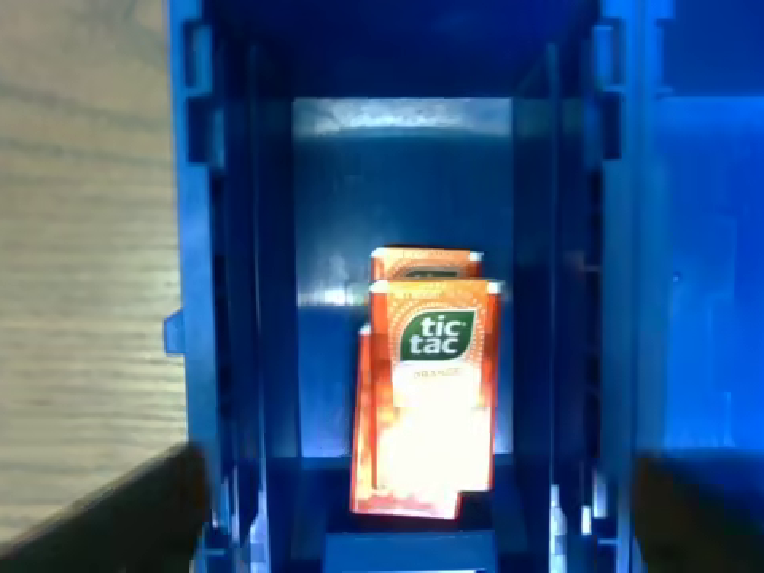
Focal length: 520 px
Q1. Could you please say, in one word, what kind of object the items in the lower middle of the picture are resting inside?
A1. Bin

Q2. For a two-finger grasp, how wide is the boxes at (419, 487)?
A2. approximately 3.7 cm

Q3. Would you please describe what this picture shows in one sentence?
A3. The picture looks down into a blue plastic bin holding overlapping orange Tic Tac packs, with a wood-grain surface on the left and another blue container on the right.

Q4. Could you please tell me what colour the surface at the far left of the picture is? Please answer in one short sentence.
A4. The surface at the far left is light brown.

